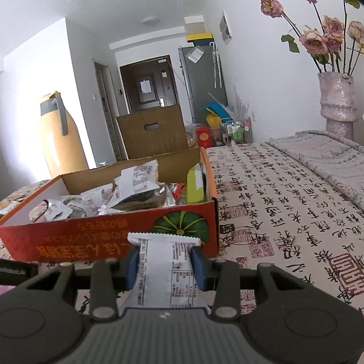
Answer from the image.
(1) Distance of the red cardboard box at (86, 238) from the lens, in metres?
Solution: I'd say 0.206 metres.
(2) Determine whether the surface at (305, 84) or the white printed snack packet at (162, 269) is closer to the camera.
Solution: The white printed snack packet at (162, 269) sits closer.
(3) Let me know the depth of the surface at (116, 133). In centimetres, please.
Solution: The camera is 360.8 centimetres from the surface at (116, 133).
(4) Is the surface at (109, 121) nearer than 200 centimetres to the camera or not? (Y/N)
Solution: N
